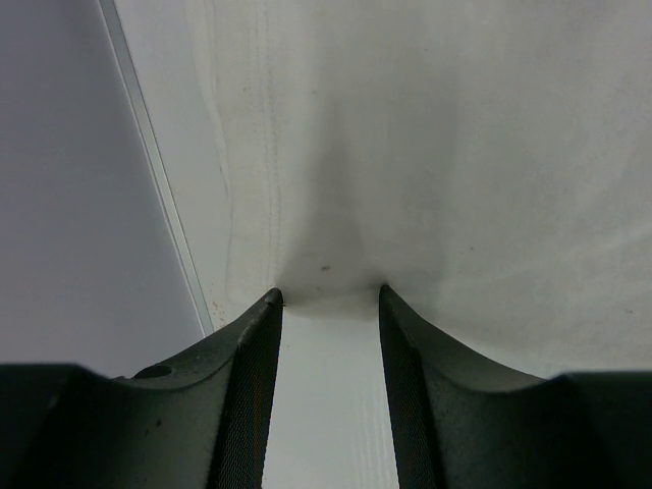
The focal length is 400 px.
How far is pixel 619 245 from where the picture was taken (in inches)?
4.48

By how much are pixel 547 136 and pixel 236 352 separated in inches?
3.90

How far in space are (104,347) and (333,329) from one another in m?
0.126

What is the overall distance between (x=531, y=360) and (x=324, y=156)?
10.3 cm

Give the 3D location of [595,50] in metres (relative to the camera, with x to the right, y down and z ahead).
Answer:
(0.065, -0.048, 0.097)

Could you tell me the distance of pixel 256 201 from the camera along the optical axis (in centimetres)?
15.7

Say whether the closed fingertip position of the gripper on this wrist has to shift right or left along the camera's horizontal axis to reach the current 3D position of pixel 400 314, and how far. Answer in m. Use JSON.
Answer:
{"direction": "right", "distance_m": 0.021}

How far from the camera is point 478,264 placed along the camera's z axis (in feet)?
0.437

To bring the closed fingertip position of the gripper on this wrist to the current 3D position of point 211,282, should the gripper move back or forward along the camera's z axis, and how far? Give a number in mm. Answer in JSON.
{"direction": "forward", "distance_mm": 39}

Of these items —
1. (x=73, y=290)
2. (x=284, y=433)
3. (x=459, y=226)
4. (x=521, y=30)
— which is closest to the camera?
(x=521, y=30)

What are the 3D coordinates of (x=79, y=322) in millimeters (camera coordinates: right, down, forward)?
(-123, 37, 193)

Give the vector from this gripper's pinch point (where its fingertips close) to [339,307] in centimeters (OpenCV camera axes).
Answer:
(0.5, 0.6, 1.5)

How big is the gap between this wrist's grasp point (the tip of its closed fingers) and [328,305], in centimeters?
1.8

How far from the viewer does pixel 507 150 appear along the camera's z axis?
114mm

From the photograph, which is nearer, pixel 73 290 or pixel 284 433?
pixel 73 290

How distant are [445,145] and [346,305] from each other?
75mm

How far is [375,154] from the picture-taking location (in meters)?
0.130

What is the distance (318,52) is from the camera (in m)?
0.123

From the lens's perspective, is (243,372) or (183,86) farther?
(183,86)

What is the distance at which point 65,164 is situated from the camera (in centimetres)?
18.1

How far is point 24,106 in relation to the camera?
6.49 inches

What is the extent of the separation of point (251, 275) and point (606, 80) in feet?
0.460

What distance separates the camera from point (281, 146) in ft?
0.465

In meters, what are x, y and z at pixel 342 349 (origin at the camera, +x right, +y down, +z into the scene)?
(0.005, 0.045, 0.175)

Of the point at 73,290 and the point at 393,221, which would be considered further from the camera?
the point at 73,290

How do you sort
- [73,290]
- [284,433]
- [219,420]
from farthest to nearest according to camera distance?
[284,433] → [73,290] → [219,420]

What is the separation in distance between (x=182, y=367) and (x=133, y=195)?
0.543 ft
